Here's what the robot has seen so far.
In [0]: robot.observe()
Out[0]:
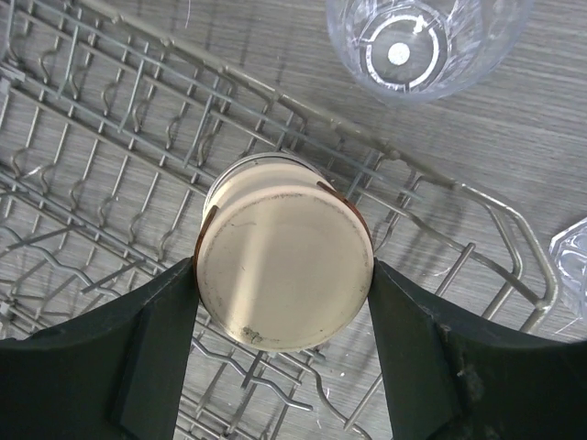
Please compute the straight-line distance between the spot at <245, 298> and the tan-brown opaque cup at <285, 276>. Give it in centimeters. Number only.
1.6

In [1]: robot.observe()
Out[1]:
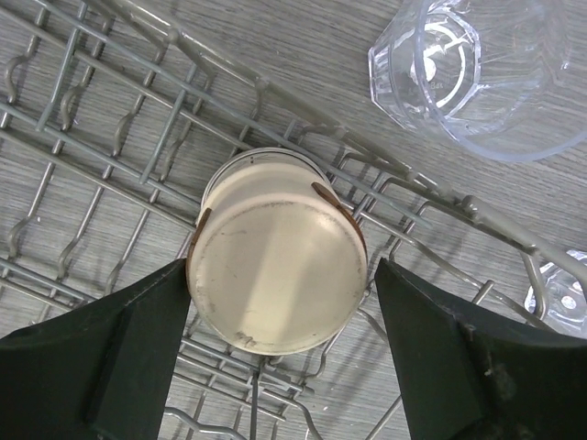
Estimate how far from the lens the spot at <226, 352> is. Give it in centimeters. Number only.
24.6

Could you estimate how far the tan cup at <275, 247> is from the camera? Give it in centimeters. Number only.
12.3

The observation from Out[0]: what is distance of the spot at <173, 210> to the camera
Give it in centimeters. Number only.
28.7

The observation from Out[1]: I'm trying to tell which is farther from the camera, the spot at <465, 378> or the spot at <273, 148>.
spot at <273, 148>

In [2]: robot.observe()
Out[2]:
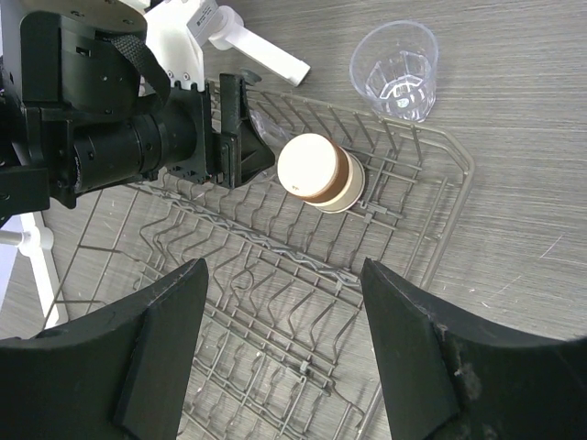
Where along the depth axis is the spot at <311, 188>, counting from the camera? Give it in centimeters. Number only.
35.5

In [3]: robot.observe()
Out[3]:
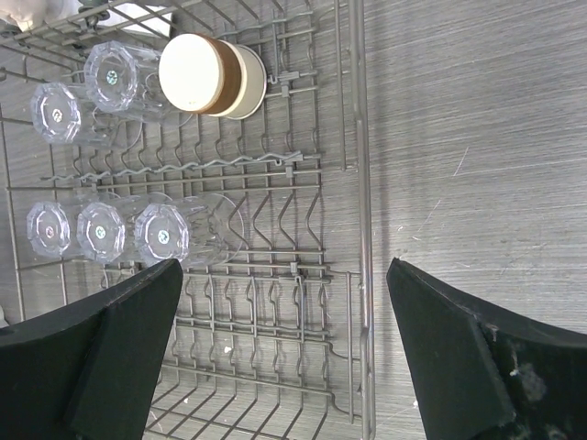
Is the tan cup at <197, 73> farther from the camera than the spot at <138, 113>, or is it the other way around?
spot at <138, 113>

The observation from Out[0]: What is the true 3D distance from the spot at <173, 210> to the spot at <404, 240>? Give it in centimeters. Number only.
17.8

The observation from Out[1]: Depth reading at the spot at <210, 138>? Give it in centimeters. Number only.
20.4

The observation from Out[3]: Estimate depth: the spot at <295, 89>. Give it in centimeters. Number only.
37.7

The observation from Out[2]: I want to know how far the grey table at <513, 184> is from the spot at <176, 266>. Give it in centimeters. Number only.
44.0

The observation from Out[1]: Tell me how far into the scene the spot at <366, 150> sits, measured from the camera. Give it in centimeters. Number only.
21.4

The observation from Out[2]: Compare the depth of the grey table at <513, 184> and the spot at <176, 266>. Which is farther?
spot at <176, 266>

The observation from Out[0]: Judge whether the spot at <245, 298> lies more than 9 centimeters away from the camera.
Yes.

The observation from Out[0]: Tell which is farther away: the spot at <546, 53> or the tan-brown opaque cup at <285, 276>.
spot at <546, 53>

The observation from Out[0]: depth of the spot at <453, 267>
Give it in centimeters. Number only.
25.4

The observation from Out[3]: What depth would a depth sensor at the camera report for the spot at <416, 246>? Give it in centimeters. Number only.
35.0

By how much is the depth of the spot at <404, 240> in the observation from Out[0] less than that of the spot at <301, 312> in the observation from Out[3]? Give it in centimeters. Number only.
14.6

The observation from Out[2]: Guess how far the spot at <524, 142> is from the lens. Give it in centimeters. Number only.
36.2

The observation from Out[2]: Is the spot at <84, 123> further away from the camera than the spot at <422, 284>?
No.

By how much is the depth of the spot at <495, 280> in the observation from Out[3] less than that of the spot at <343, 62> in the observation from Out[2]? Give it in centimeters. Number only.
13.9

